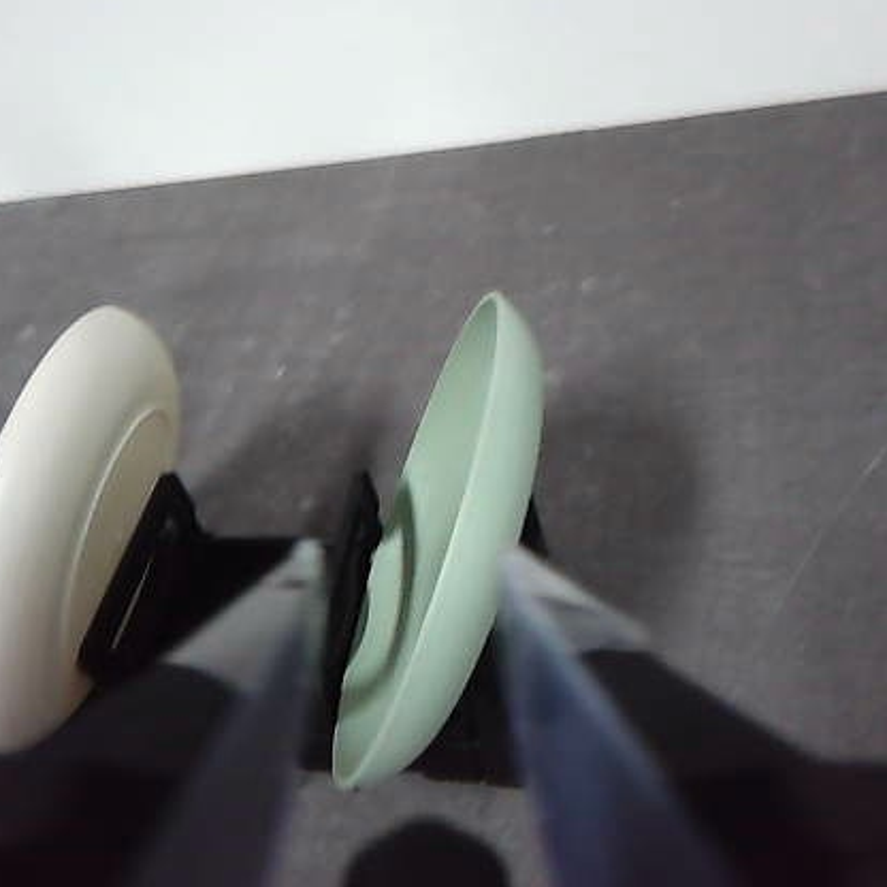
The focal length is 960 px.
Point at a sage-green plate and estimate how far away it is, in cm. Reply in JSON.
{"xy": [495, 418], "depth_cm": 30.1}
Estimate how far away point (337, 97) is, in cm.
77.8
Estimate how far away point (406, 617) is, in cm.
45.2
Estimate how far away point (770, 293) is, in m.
0.57
